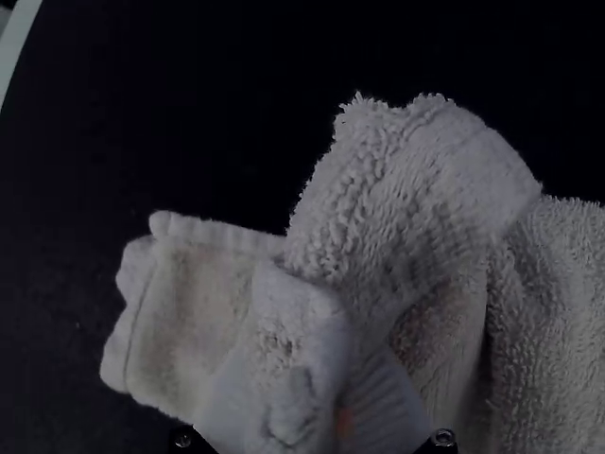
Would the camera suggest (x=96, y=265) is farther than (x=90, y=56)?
No

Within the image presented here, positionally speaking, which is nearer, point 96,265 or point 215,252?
point 215,252

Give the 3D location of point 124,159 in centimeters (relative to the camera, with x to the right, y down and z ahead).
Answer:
(-11.3, -4.7, 30.0)

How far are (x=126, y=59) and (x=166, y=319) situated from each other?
21.0 cm

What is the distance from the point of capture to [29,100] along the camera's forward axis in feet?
1.38

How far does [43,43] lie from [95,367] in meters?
0.35

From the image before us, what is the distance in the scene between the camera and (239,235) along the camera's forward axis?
209 millimetres

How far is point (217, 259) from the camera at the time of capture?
20.8 centimetres

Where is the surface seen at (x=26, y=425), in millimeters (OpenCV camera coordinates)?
(-227, 152, 334)

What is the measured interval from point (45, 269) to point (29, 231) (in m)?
0.05

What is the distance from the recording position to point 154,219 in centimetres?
21.5

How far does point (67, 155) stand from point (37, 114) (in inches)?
3.89

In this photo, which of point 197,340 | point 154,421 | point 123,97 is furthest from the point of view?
point 123,97

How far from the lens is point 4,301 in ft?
1.24

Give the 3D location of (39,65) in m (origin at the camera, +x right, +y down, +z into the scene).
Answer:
(-0.270, -0.171, 0.428)

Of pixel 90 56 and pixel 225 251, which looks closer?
pixel 225 251

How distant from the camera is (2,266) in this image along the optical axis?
1.282 feet

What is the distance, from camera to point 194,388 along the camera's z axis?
201 mm

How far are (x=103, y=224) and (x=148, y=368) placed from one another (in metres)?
0.13

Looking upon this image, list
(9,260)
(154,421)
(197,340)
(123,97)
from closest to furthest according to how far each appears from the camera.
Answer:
(197,340), (154,421), (123,97), (9,260)

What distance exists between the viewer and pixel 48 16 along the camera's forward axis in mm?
453

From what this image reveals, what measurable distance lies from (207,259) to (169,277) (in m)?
0.02

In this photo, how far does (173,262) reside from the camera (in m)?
0.21
